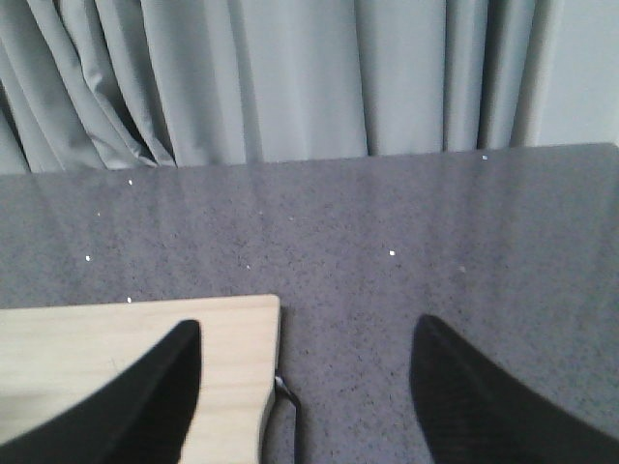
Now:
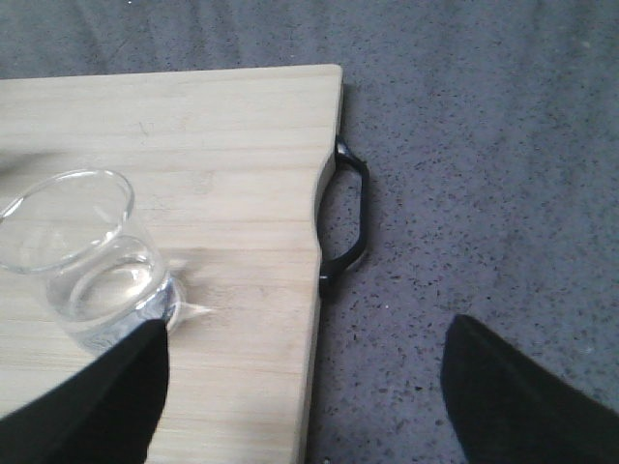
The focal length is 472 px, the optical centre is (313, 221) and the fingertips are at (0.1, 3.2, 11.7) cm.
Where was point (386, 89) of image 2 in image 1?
[315, 312]
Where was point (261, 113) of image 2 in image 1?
[215, 348]
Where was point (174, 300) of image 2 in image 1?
out of view
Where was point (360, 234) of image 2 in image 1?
out of view
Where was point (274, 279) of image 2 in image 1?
out of view
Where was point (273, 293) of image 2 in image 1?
out of view
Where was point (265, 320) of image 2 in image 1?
out of view
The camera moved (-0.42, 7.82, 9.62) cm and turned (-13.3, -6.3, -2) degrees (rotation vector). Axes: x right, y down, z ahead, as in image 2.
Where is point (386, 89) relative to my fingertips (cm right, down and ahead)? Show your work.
Same point in image 1: (315, 312)
Lens distortion: small
Corrected for the turn = (315, 312) rotated by (13.3, 6.3, 2) degrees = (366, 202)
Disparity in y = 202 - 89 = 113 px
Pixels from centre = 202 - 221 = -19 px
Depth = (focal length * move down - pixels from centre * move ahead) / disparity = (472 * 7.82 - (-19) * 9.62) / 113 = (3691.04 - (-182.78)) / 113 = 3873.82 / 113 = 34.3 cm
Right of the camera = (x - centre x) * depth / focal length = (386 - 313) * 34.3 / 472 = 5.3 cm
Down from the camera = (y - centre y) * depth / focal length = (89 - 221) * 34.3 / 472 = -9.6 cm
Offset = (right, down, depth) - fingertips = (5.3, -9.6, 34.3) - (0.1, 3.2, 11.7) = (5.2, -12.8, 22.6) cm
Between the fingers? no
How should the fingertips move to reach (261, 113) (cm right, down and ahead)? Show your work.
Same point in image 1: (215, 348)
Lens distortion: small
Corrected for the turn = (215, 348) rotated by (13.3, 6.3, 2) degrees = (268, 232)
Disparity in y = 232 - 113 = 119 px
Pixels from centre = 232 - 221 = 11 px
Depth = (focal length * move down - pixels from centre * move ahead) / disparity = (472 * 7.82 - 11 * 9.62) / 119 = (3691.04 - 105.82) / 119 = 3585.22 / 119 = 30.1 cm
Right of the camera = (x - centre x) * depth / focal length = (261 - 313) * 30.1 / 472 = -3.3 cm
Down from the camera = (y - centre y) * depth / focal length = (113 - 221) * 30.1 / 472 = -6.9 cm
Offset = (right, down, depth) - fingertips = (-3.3, -6.9, 30.1) - (0.1, 3.2, 11.7) = (-3.4, -10.1, 18.4) cm
Between the fingers? no
